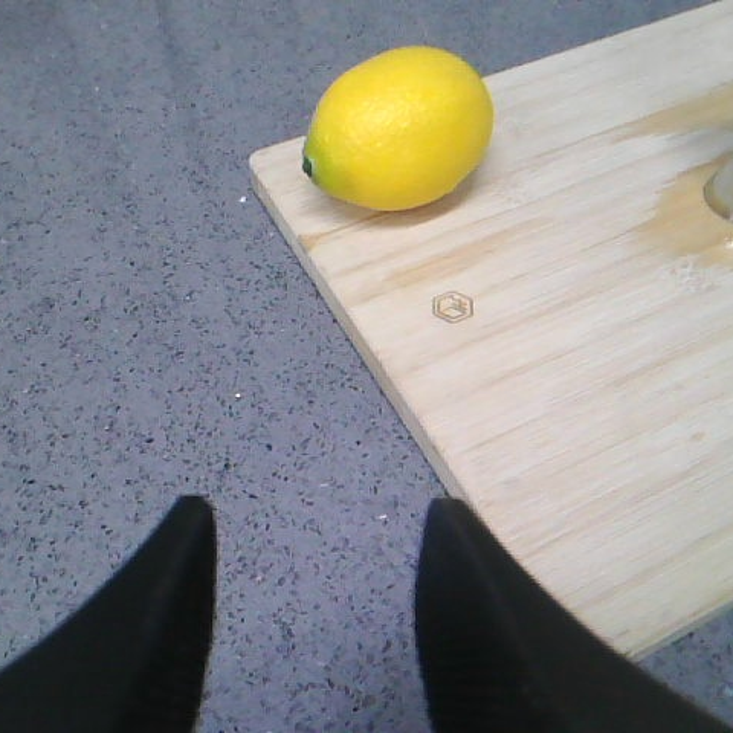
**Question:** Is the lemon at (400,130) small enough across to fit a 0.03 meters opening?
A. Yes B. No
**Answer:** B.

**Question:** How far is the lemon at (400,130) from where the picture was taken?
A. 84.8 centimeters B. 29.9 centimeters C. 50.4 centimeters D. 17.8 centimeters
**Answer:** B.

